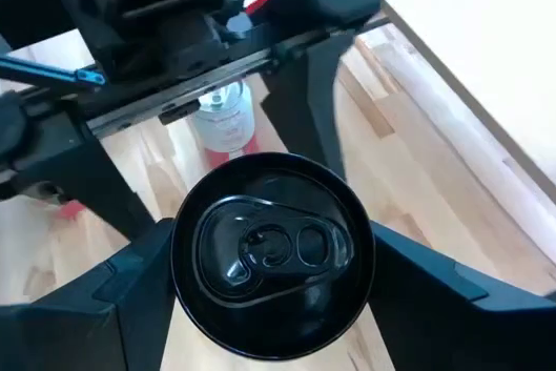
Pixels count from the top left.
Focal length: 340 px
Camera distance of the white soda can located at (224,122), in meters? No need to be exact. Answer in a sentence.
The camera's distance to the white soda can located at (224,122) comes out to 0.33 m.
